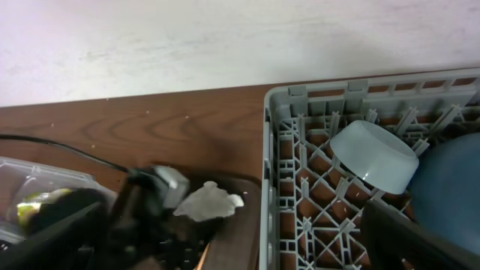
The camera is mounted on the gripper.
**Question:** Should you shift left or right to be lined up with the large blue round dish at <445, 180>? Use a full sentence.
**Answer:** Aligning the TCP with the large blue round dish at <445, 180> requires a shift to the right.

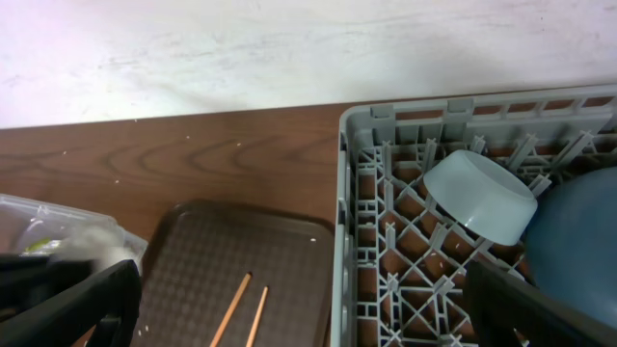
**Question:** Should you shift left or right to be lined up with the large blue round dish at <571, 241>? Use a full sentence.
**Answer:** Aligning the TCP with the large blue round dish at <571, 241> requires a shift to the right.

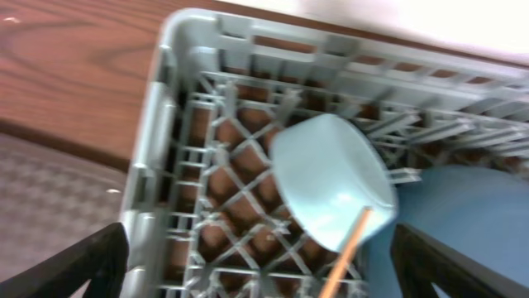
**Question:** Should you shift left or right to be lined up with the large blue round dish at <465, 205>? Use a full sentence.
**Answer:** Aligning the TCP with the large blue round dish at <465, 205> requires a shift to the right.

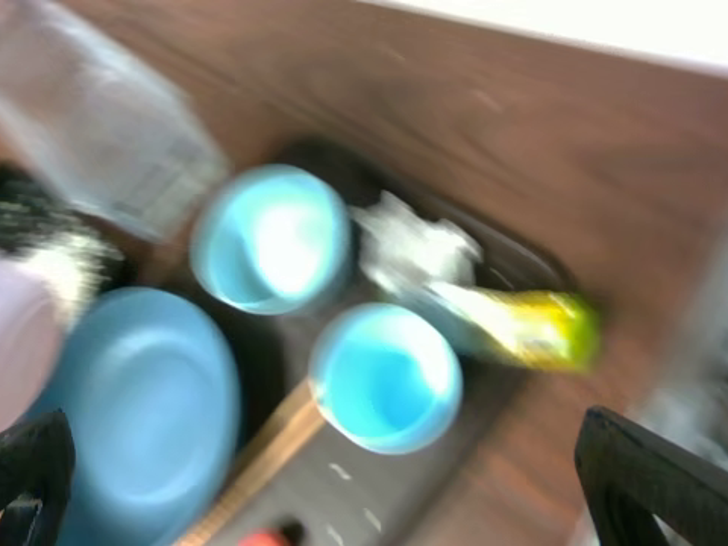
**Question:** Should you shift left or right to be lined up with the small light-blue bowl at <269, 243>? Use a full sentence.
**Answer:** Aligning the TCP with the small light-blue bowl at <269, 243> requires a shift to the left.

